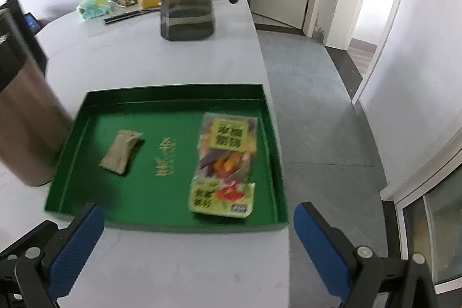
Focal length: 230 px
In the photo, compared with the lime-green label at (228, 133), is the green tray at (143, 200) down or up?
(a) down
(b) up
(a) down

Imagine someone sliding the lime-green label at (228, 133) over to the green tray at (143, 200). Right or left, in the image?
(a) left
(b) right
(a) left

Would the lime-green label at (228, 133) turn out narrow enough for fingers spreading to 2.6 centimetres?
(a) No
(b) Yes
(a) No

